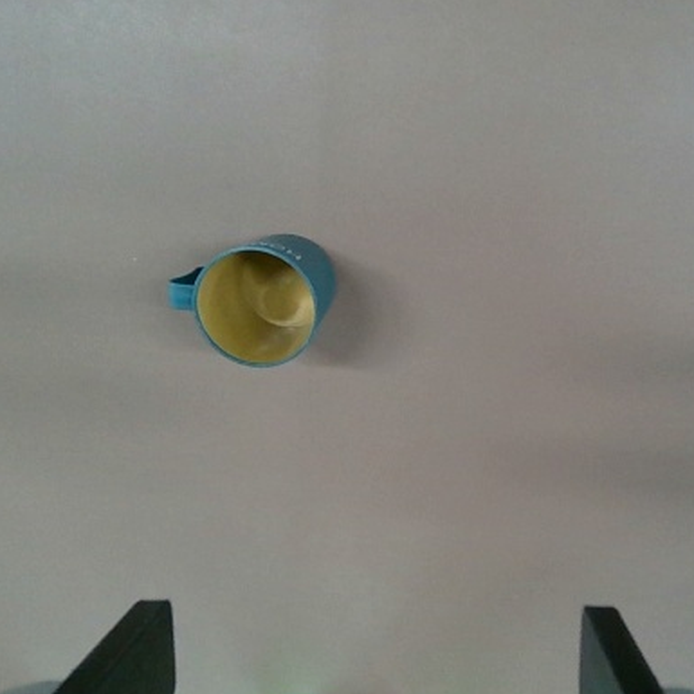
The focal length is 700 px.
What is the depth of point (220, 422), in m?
0.59
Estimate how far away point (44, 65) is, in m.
0.51
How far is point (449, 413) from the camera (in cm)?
58.3
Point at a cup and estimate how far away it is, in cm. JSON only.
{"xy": [258, 300], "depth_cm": 55.6}
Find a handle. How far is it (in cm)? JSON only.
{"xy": [182, 283], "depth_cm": 47.8}
